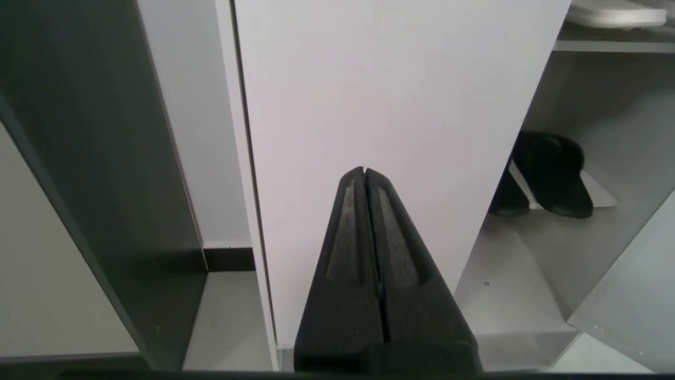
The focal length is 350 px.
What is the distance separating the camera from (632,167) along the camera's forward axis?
0.48 metres

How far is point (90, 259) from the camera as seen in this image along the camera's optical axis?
0.40m

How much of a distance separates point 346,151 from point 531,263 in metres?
0.54

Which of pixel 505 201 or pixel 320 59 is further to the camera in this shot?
pixel 505 201

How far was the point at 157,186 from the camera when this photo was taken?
1.867ft

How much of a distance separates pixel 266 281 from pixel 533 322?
47.4cm

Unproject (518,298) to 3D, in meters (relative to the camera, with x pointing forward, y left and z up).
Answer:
(0.628, -0.332, -0.190)

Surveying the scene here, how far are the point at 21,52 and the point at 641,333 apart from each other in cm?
83.2

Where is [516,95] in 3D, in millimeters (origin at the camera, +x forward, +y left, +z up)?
(319, -167, 92)

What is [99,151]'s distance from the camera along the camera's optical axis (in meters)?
0.41

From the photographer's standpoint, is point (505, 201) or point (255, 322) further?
point (255, 322)

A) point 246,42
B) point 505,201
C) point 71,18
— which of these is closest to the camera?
point 246,42

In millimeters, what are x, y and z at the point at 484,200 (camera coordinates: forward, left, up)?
(392, -168, -6)

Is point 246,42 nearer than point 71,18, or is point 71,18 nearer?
point 246,42

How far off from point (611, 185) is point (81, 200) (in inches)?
27.85

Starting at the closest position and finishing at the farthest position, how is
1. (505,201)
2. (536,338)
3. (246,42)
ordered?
(246,42)
(505,201)
(536,338)

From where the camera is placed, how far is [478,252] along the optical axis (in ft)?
2.30

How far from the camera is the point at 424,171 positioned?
1.190 ft

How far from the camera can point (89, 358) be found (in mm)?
521

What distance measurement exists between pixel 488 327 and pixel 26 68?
700 millimetres

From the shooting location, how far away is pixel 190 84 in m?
0.59

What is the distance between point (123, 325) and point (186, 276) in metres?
0.21

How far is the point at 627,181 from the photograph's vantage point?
485 millimetres
